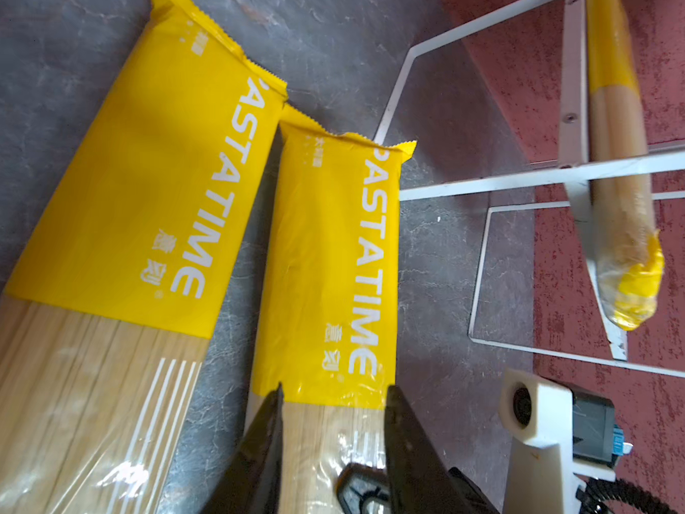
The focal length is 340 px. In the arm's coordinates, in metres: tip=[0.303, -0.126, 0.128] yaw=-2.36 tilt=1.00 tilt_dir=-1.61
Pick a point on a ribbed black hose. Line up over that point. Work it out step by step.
Ribbed black hose: pixel (624, 491)
Spot straight below the gripper: (180, 350)
Error right in the picture ≈ 0.169 m
Error up in the picture ≈ -0.074 m
Picture right, in the arm's axes = (cos(yaw), sin(yaw)) = (cos(-2.36), sin(-2.36)) = (-0.710, -0.704)
Picture up, in the arm's axes = (-sin(yaw), cos(yaw)) = (0.704, -0.710)
Move = error right × picture right + error up × picture up = 0.169 × (-0.710, -0.704) + (-0.074) × (0.704, -0.710) = (-0.172, -0.066) m
Target = tip + move = (0.303, -0.126) + (-0.172, -0.066) = (0.131, -0.192) m
Length of the move = √((-0.172)² + (-0.066)²) = 0.184 m
Lined up already (within 0.02 m)? 0.184 ≥ 0.02, so no
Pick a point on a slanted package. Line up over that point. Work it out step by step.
Slanted package: pixel (325, 332)
Spot straight below the gripper: (180, 350)
Error right in the picture ≈ 0.069 m
Error up in the picture ≈ 0.001 m
Picture right, in the arm's axes = (cos(yaw), sin(yaw)) = (cos(-2.36), sin(-2.36)) = (-0.710, -0.704)
Picture up, in the arm's axes = (-sin(yaw), cos(yaw)) = (0.704, -0.710)
Move = error right × picture right + error up × picture up = 0.069 × (-0.710, -0.704) + 0.001 × (0.704, -0.710) = (-0.048, -0.049) m
Target = tip + move = (0.303, -0.126) + (-0.048, -0.049) = (0.255, -0.175) m
Length of the move = √((-0.048)² + (-0.049)²) = 0.069 m
Lined up already (within 0.02 m)? 0.069 ≥ 0.02, so no
